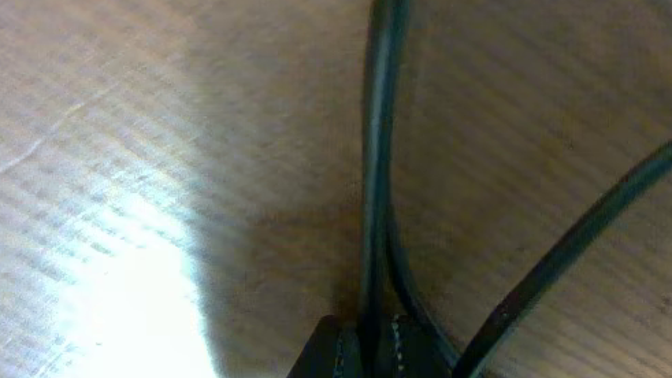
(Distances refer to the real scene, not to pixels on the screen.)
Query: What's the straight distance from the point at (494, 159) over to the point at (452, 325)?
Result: about 4 cm
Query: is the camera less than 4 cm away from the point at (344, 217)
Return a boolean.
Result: false
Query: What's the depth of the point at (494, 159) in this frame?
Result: about 10 cm
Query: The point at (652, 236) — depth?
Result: about 10 cm
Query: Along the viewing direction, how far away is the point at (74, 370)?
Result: about 10 cm
